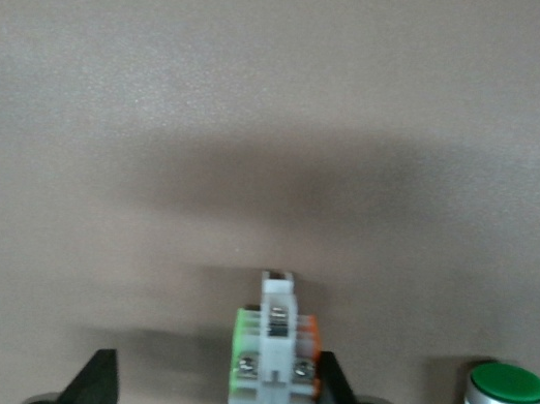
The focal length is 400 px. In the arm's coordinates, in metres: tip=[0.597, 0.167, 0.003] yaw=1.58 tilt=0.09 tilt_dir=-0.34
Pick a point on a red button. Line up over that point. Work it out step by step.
Red button: pixel (272, 374)
Going straight down, the gripper lands at: (217, 367)
Gap right in the picture ≈ 0.022 m
Gap up in the picture ≈ 0.016 m
Picture right, in the arm's axes = (cos(yaw), sin(yaw)) = (cos(1.58), sin(1.58)) = (-0.009, 1.000)
Picture up, in the arm's axes = (-sin(yaw), cos(yaw)) = (-1.000, -0.009)
Move = gap right * picture right + gap up * picture up = 0.022 * (-0.009, 1.000) + 0.016 * (-1.000, -0.009) = (-0.016, 0.022) m
Goal = tip + move = (0.597, 0.167) + (-0.016, 0.022) = (0.581, 0.189) m
Length of the move = sqrt((-0.016)^2 + 0.022^2) = 0.027 m
Lined up before the move (within 0.02 m)? 0.027 >= 0.02, so no
